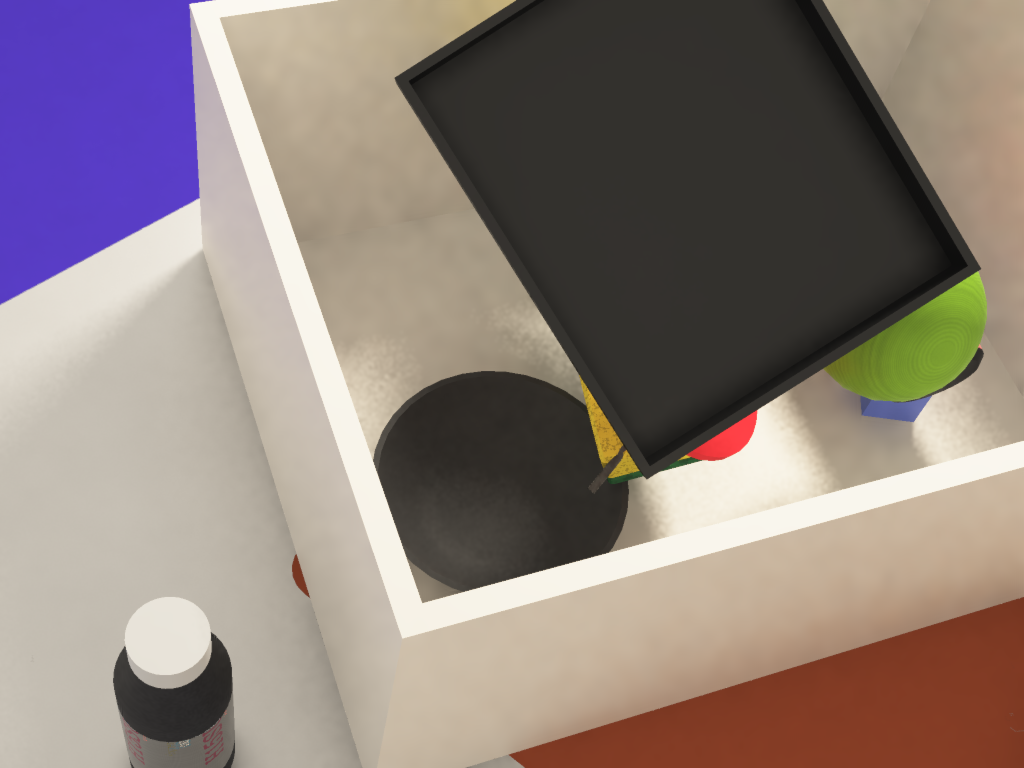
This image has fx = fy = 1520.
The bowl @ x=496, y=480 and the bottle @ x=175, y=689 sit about 22.1 centimeters from each other.
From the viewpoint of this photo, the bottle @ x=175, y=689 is 54.9 centimeters away.
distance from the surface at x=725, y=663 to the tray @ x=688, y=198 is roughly 20.4 centimeters
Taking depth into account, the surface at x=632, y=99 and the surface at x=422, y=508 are 22.2 centimeters apart.
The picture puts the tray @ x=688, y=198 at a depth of 60.9 centimeters.
